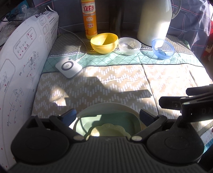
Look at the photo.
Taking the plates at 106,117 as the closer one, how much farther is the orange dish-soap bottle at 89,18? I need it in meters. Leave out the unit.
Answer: 0.123
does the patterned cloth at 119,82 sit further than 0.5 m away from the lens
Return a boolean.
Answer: False
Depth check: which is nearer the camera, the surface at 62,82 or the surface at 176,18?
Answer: surface at 62,82
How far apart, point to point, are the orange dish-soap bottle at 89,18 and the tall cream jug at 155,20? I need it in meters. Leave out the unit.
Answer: 0.274
